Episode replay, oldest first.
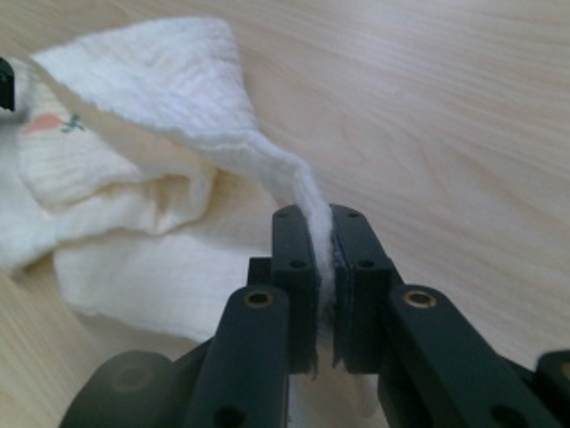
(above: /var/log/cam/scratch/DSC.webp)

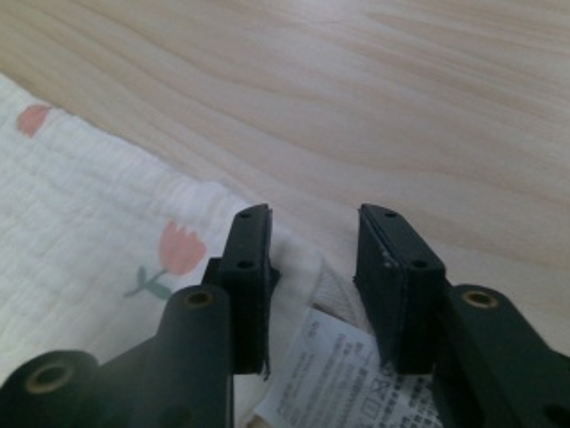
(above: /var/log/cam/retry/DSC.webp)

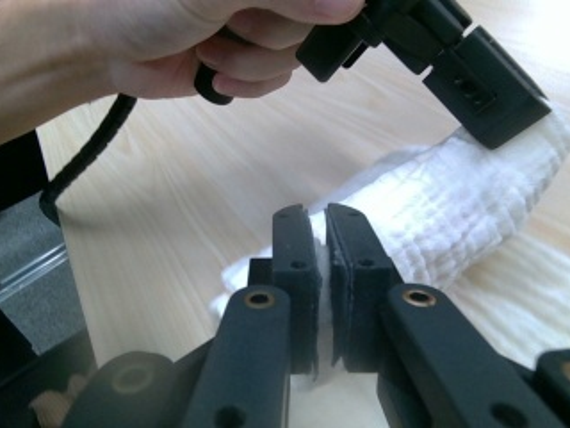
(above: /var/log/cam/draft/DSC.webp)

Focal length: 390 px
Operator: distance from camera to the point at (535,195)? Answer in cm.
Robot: As far as I can tell, the point at (535,195) is 14.3 cm from the camera.
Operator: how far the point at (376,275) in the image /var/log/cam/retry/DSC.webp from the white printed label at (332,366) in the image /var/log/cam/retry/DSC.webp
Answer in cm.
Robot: The distance from the point at (376,275) in the image /var/log/cam/retry/DSC.webp to the white printed label at (332,366) in the image /var/log/cam/retry/DSC.webp is 3.2 cm.
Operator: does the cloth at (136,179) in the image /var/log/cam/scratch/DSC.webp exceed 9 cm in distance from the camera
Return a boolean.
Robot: True
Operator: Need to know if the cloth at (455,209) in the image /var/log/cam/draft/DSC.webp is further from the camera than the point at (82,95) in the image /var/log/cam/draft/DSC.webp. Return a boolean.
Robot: False
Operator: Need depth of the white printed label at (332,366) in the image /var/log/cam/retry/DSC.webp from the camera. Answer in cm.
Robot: The white printed label at (332,366) in the image /var/log/cam/retry/DSC.webp has a depth from the camera of 9.9 cm.
